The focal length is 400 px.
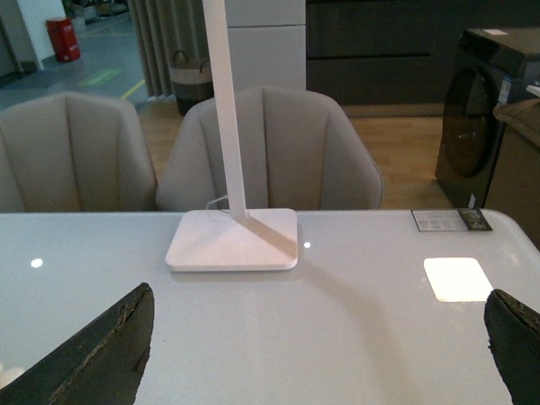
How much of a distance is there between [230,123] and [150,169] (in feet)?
1.16

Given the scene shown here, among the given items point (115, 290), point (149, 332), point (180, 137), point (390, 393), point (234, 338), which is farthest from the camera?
point (180, 137)

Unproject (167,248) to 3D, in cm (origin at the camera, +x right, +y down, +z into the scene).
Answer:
(-18.8, 8.5, 74.3)

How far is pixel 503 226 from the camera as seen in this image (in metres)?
0.75

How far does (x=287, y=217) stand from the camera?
0.77 metres

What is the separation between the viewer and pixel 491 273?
25.23 inches

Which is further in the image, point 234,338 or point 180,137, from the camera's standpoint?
point 180,137

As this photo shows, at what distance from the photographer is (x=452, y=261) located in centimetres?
67.1

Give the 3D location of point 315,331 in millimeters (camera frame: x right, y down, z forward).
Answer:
(64, 180, 555)

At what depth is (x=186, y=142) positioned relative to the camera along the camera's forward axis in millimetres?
894

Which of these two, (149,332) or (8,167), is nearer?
(149,332)

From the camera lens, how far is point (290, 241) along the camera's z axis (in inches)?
27.71

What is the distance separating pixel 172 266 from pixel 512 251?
587 mm

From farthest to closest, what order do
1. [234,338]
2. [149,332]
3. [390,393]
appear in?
[234,338], [390,393], [149,332]

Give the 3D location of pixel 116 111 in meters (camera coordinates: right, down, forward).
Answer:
(-0.353, -0.209, 0.942)

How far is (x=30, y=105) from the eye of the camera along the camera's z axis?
0.96 meters

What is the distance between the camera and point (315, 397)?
468mm

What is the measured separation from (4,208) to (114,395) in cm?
106.0

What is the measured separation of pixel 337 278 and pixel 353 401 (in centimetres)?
22.0

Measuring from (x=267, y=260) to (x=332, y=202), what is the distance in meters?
0.32

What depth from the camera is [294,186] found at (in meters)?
0.95

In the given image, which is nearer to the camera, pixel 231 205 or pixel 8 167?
pixel 231 205

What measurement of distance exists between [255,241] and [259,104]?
1.206 feet
